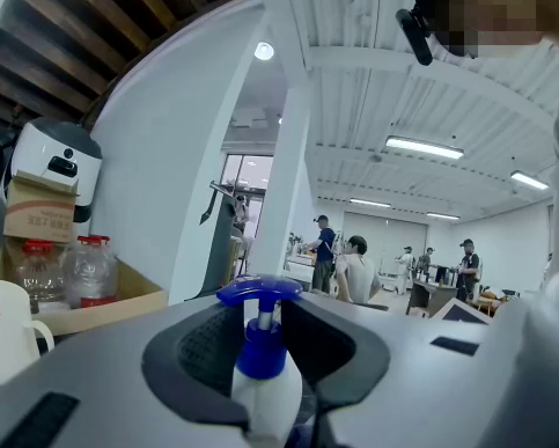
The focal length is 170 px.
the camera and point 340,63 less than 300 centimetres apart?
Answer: yes
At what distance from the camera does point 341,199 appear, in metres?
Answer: 4.14 metres
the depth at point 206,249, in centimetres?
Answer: 113 centimetres
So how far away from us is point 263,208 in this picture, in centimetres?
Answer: 146 centimetres
